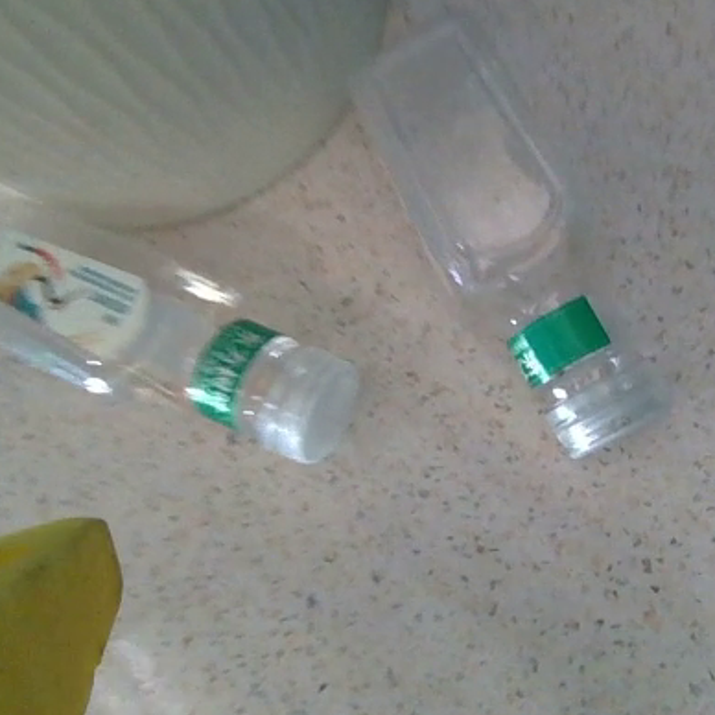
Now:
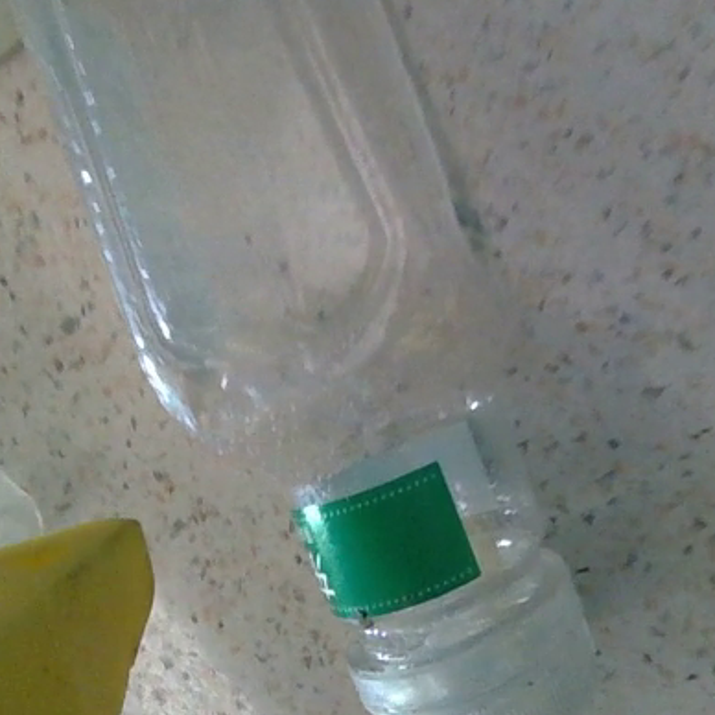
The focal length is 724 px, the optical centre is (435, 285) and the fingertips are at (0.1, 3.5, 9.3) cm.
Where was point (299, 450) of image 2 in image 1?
[519, 298]
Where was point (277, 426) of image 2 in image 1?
[509, 290]
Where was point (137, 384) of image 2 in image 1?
[390, 327]
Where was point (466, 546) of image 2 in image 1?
[601, 329]
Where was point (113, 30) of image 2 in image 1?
[420, 119]
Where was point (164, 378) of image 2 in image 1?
[458, 270]
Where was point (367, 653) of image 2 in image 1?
[553, 397]
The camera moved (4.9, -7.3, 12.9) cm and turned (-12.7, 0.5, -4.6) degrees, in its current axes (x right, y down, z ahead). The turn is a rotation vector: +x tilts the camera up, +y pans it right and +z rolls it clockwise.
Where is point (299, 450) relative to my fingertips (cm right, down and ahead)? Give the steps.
In image 1: (519, 298)
Lens distortion: small
With the camera's turn undone = (519, 298) rotated by (12.7, -0.5, 4.6) degrees = (519, 142)
Parallax in y = 142 - 450 = -308 px
Pixels from centre = 142 - 285 = -143 px
Depth = (focal length × move down - pixels from centre × move ahead) / parallax = (724 × (-7.3) - (-143) × 12.9) / (-308) = (-5285.2 - (-1844.7)) / (-308) = -3440.5 / (-308) = 11.2 cm
Right of the camera = (x - centre x) × depth / focal length = (299 - 435) × 11.2 / 724 = -2.1 cm
Down from the camera = (y - centre y) × depth / focal length = (450 - 285) × 11.2 / 724 = 2.6 cm
Offset = (right, down, depth) - fingertips = (-2.1, 2.6, 11.2) - (0.1, 3.5, 9.3) = (-2.2, -0.9, 1.9) cm
Would closing now pinch that exact spot? no
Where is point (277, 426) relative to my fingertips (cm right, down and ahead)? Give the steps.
In image 1: (509, 290)
Lens distortion: small
With the camera's turn undone = (509, 290) rotated by (12.7, -0.5, 4.6) degrees = (510, 133)
Parallax in y = 133 - 426 = -293 px
Pixels from centre = 133 - 285 = -152 px
Depth = (focal length × move down - pixels from centre × move ahead) / parallax = (724 × (-7.3) - (-152) × 12.9) / (-293) = (-5285.2 - (-1960.8)) / (-293) = -3324.4 / (-293) = 11.3 cm
Right of the camera = (x - centre x) × depth / focal length = (277 - 435) × 11.3 / 724 = -2.5 cm
Down from the camera = (y - centre y) × depth / focal length = (426 - 285) × 11.3 / 724 = 2.2 cm
Offset = (right, down, depth) - fingertips = (-2.5, 2.2, 11.3) - (0.1, 3.5, 9.3) = (-2.6, -1.3, 2.0) cm
Would closing now pinch that exact spot? no
